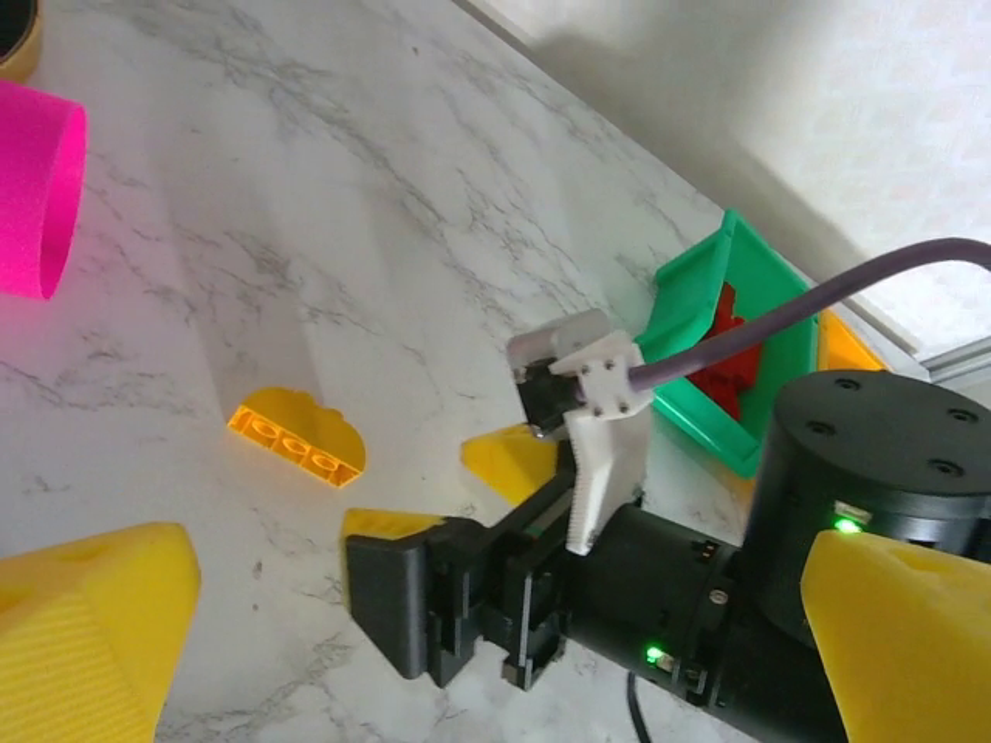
**Question:** How long is the curved orange lego at pixel (284, 421), measured along its longest visible side?
**Answer:** Roughly 6.1 centimeters at its longest.

**Question:** How far away does the translucent green rectangular bin sit from the point where this was shot?
**Answer:** Estimated at 49.9 centimeters.

